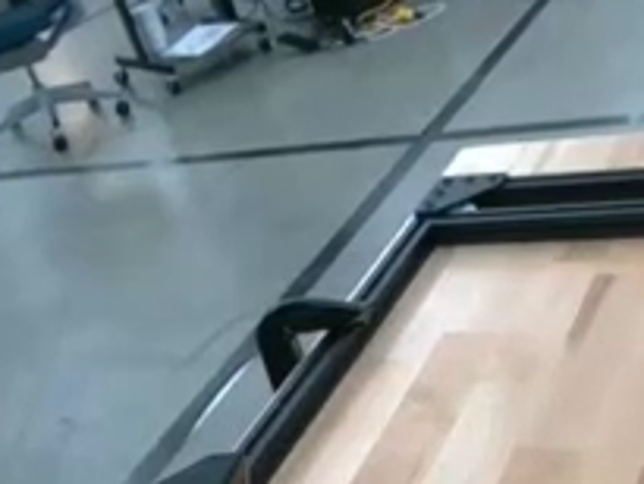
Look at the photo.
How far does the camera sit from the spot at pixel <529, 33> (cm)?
Approximately 423.8 centimeters.
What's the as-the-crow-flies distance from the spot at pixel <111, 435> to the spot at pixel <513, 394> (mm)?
About 2015 millimeters, straight-line.
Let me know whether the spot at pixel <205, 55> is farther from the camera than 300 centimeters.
Yep
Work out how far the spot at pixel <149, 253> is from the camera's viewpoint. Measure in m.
Estimated at 3.404 meters.
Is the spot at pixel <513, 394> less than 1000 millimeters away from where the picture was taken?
Yep
